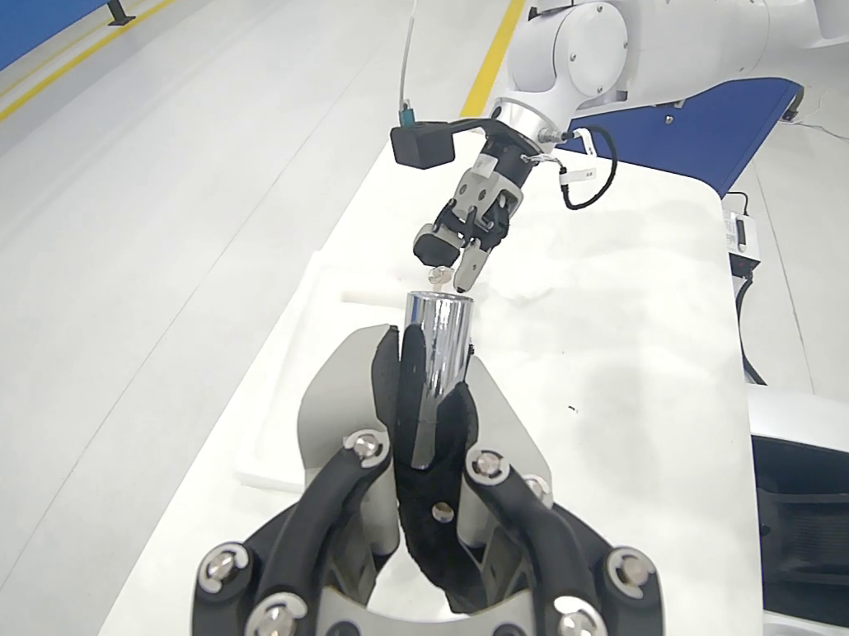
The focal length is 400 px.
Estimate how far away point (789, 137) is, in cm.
189.1
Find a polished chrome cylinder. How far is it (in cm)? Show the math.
Position in the image: (442, 316)
Edge pixels: (427, 466), (440, 292)
Size in the image = √((440 - 427)² + (466 - 292)²) = 174 px
Real size ≈ 5.2 cm
Distance = focal length × real size / size in the image = 400 × 5.2 / 174 = 12.0 cm
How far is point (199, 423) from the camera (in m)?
1.094
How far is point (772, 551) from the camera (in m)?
0.685
